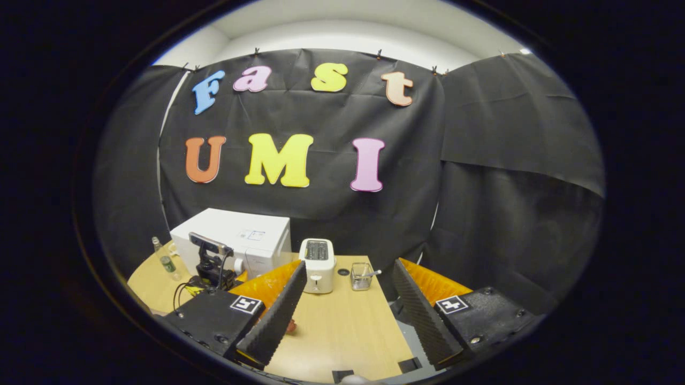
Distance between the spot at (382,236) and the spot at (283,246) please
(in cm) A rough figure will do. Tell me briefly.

approx 60 cm

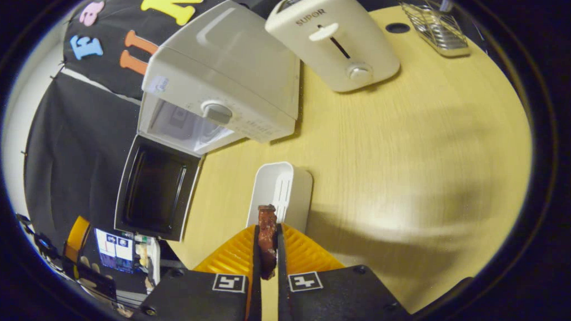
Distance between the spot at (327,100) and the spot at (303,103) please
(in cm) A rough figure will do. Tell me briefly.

approx 5 cm

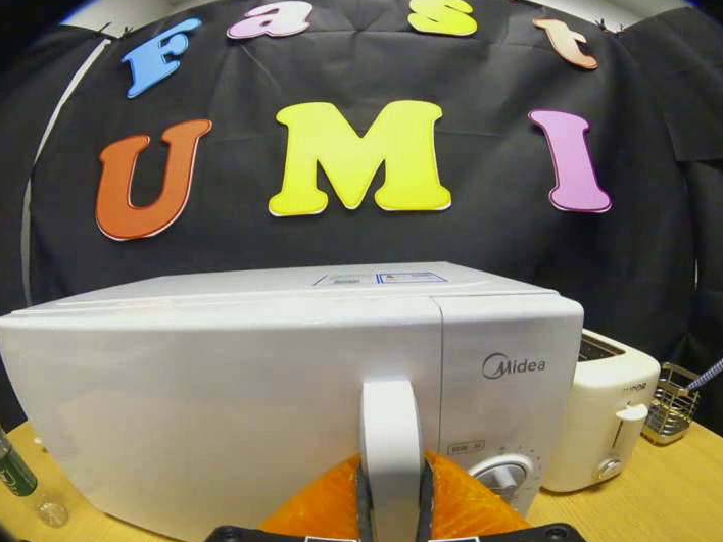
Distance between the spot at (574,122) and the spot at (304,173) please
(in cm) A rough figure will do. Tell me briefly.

approx 62 cm

